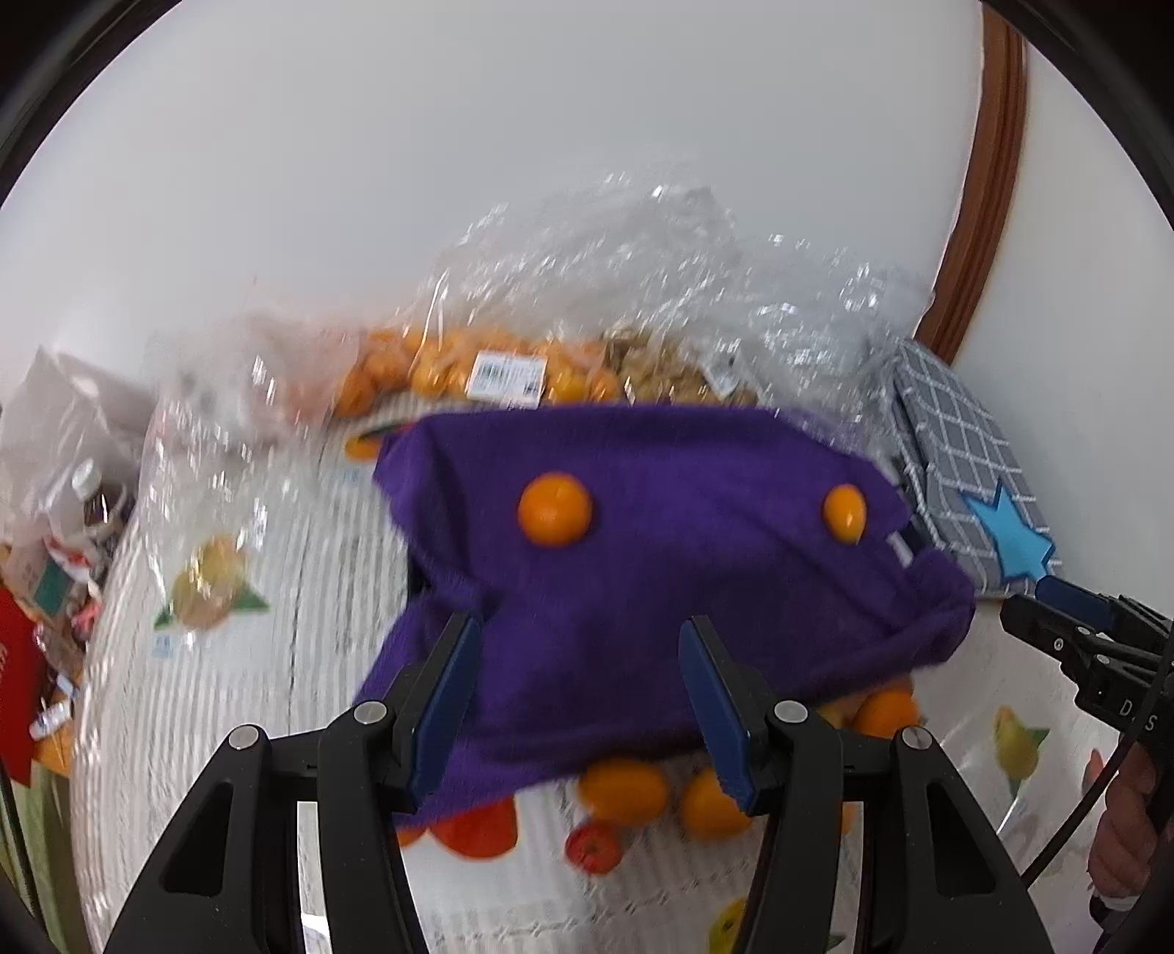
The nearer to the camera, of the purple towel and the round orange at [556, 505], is the round orange.
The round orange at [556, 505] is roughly 41 mm across.
